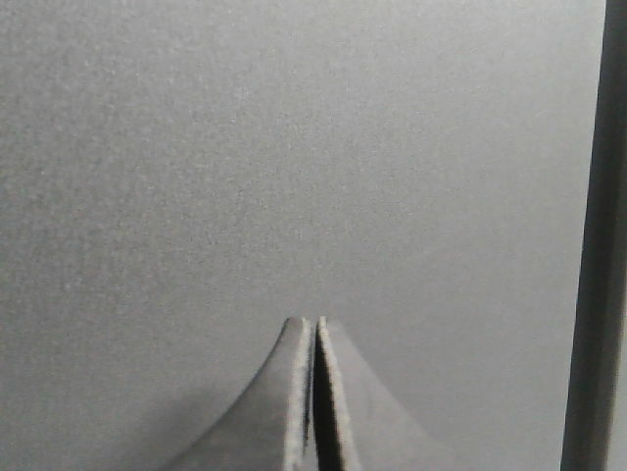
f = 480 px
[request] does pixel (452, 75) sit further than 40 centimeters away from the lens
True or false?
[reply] False
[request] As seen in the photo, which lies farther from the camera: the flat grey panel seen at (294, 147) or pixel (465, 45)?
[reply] Pixel (465, 45) is further away.
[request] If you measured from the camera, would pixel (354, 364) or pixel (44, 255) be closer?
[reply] Looks like pixel (354, 364).
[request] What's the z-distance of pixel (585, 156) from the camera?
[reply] It's 32.8 centimeters away.
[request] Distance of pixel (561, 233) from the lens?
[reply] That's 32.3 centimeters.
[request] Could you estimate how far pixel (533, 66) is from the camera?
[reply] Around 28.7 centimeters.
